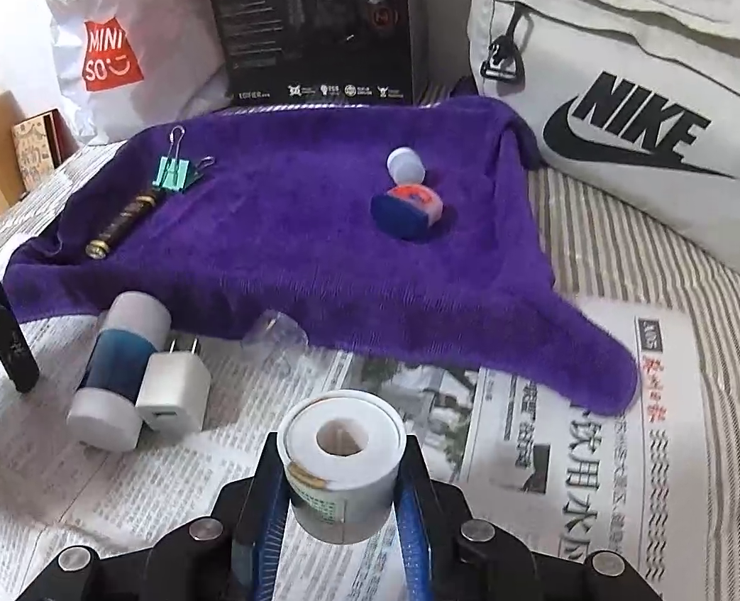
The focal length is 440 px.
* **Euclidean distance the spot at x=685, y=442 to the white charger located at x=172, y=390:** 229mm.
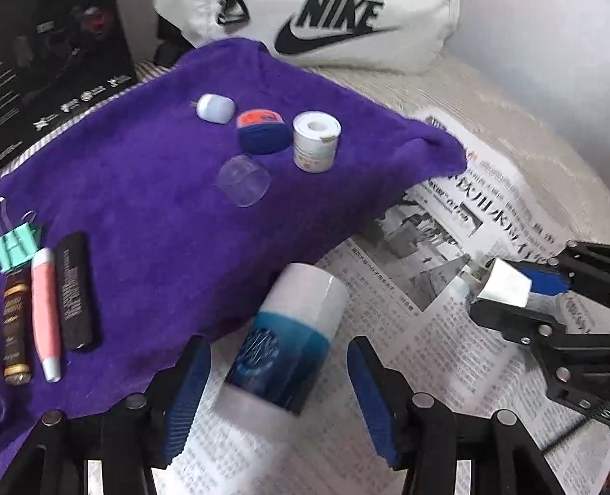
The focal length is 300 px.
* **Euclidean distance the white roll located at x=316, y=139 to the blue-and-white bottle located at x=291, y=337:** 119mm.
